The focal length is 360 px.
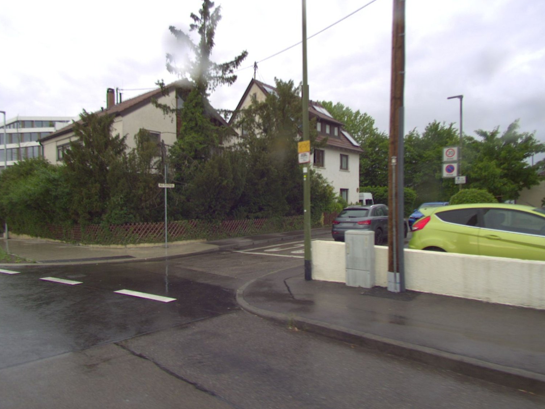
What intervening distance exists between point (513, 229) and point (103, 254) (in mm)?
13058

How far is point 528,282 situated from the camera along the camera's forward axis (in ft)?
16.3

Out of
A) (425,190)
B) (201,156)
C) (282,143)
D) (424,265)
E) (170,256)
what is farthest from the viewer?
(425,190)

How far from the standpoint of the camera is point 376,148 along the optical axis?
4405 centimetres

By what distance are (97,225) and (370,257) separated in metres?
12.0

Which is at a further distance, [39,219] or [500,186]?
[39,219]

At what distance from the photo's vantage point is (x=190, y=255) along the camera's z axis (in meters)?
14.8

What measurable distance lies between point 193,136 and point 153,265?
6.09 meters

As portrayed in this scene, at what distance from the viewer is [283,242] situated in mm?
17156

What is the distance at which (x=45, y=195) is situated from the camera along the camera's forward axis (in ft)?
47.8

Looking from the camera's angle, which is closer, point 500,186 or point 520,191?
point 500,186

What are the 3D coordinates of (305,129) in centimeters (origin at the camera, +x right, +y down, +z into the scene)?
(62, -142, 708)

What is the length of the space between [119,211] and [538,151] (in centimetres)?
1746

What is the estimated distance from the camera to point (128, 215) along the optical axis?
13676 millimetres

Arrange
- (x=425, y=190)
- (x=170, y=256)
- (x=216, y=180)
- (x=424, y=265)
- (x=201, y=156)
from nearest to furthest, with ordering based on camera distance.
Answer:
(x=424, y=265) < (x=170, y=256) < (x=216, y=180) < (x=201, y=156) < (x=425, y=190)

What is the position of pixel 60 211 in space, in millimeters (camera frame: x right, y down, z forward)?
(-9163, 284, 15013)

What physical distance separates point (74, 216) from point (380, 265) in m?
13.5

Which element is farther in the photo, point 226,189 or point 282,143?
point 282,143

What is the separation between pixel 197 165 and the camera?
14.7m

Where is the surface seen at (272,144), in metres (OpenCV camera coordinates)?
(-0.02, -2.91, 17.98)

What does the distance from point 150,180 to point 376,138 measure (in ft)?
118

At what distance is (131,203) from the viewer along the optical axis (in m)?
13.8

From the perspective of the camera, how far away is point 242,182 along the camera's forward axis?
15.6m
